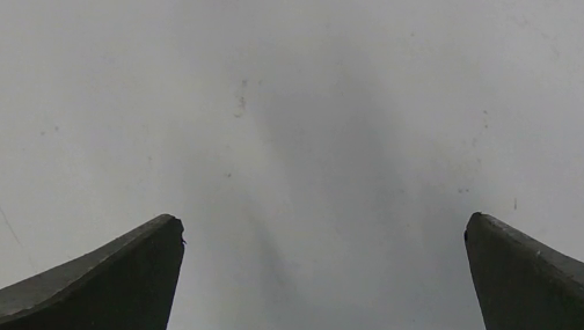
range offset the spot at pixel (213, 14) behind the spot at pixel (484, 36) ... 3 inches
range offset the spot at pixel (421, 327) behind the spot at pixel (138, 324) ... 4 inches
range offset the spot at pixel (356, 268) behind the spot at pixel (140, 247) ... 4 inches
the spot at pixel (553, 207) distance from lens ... 8 inches
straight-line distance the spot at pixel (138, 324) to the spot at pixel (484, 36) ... 8 inches
